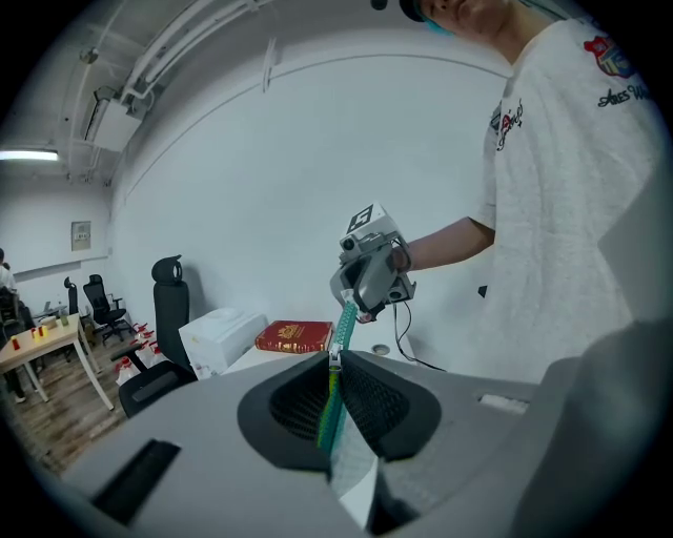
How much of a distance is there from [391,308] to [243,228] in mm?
778

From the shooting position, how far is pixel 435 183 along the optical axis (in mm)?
513

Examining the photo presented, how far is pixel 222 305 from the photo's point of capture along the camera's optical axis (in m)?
0.814

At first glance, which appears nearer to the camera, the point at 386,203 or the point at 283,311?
the point at 386,203

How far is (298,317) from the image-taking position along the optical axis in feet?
2.365

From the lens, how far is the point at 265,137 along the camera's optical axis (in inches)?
23.89

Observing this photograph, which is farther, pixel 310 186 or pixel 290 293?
pixel 290 293

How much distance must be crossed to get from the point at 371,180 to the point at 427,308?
1.846ft

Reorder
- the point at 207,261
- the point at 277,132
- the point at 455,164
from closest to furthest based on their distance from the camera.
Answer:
the point at 455,164 → the point at 277,132 → the point at 207,261

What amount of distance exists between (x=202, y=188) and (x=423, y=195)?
3.846 feet

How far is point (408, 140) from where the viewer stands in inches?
19.70

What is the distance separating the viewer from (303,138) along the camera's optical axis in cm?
57.8

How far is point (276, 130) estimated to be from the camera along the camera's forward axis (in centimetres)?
59.2

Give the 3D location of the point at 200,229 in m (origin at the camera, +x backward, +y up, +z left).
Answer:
(-0.772, 0.259, 0.811)

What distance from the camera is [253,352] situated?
551 millimetres

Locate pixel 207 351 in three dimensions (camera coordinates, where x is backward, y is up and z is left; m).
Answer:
(-0.490, -0.311, 0.503)

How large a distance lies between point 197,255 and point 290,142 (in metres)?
0.847
